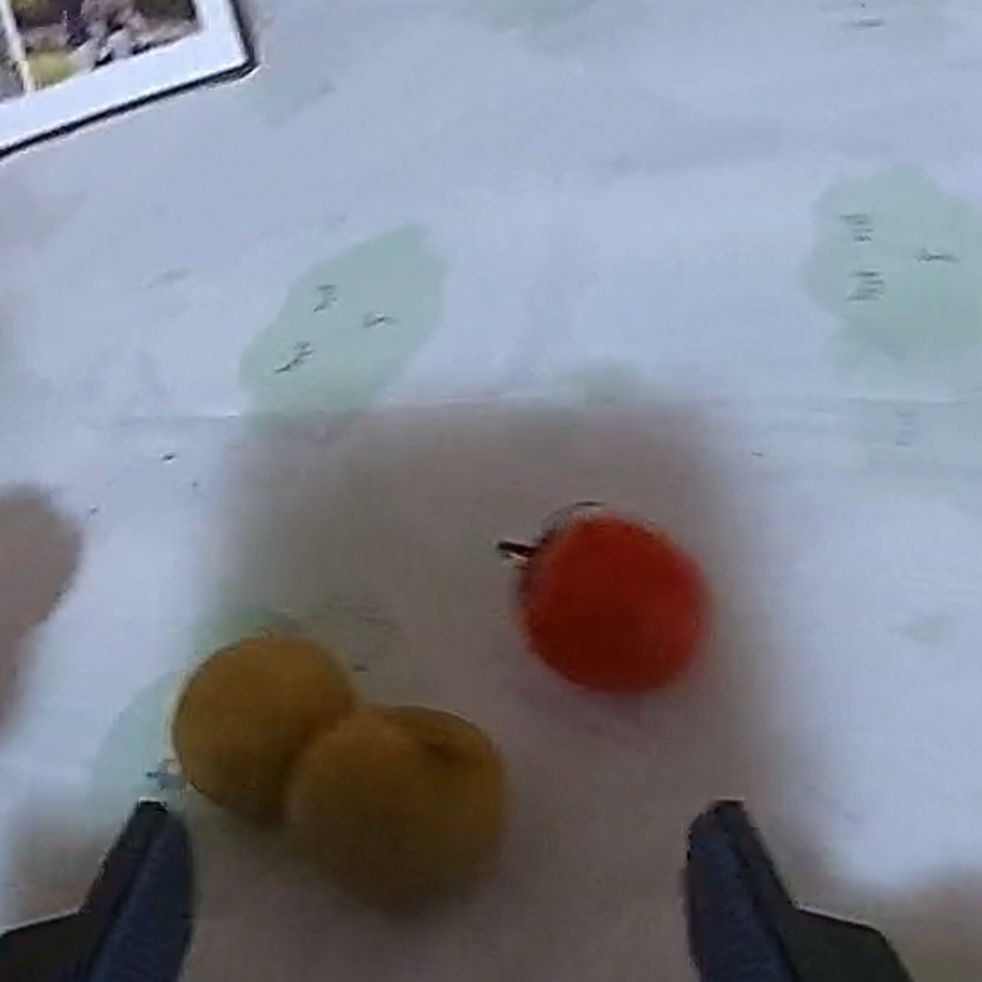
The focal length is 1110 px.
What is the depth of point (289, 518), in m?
0.206
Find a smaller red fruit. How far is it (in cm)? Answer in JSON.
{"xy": [609, 606], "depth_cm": 15.3}
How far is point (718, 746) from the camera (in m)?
0.152
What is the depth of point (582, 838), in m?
0.148
